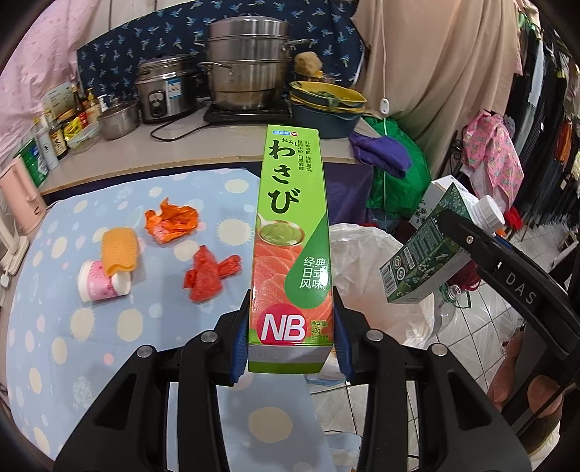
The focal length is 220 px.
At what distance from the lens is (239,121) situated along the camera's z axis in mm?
635

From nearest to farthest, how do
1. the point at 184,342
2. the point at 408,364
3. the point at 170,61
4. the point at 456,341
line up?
the point at 408,364 < the point at 184,342 < the point at 170,61 < the point at 456,341

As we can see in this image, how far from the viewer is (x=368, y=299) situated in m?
0.46

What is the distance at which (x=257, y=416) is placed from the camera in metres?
0.21

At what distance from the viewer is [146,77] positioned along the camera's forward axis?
1.693ft

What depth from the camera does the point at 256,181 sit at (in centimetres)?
50.9

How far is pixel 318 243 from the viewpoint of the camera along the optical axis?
0.11m

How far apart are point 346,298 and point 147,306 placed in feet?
1.38

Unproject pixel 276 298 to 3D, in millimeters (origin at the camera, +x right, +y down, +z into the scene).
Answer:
(-6, 27, 95)

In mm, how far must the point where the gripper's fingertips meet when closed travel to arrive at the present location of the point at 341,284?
381

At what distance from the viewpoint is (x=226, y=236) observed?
38.5 cm

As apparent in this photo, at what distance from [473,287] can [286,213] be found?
1510 millimetres

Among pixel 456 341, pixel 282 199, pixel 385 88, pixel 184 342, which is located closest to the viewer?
pixel 282 199

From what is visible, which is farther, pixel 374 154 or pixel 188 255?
pixel 374 154

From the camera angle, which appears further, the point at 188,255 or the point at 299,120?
the point at 299,120

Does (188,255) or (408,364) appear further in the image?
(188,255)

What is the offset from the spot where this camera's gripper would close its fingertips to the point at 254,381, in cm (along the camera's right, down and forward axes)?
(-4.6, 15.0, 10.7)

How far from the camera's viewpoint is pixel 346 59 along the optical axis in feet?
2.29

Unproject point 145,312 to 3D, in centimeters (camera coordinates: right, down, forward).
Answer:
(-21.9, 11.6, 26.9)

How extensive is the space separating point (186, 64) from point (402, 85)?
0.88m

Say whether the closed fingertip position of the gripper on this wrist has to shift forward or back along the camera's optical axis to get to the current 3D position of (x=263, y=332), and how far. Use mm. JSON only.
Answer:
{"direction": "back", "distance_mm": 43}

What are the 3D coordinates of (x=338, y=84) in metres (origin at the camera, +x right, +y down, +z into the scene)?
(0.206, -0.646, 0.784)

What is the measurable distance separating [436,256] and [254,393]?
254 mm

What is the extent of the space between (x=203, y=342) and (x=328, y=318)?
0.06 m

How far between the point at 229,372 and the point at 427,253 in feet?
0.54

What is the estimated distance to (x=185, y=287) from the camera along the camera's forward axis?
283 millimetres

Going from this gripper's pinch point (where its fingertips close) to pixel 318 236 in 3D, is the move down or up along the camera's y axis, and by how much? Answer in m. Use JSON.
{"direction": "up", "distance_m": 0.034}
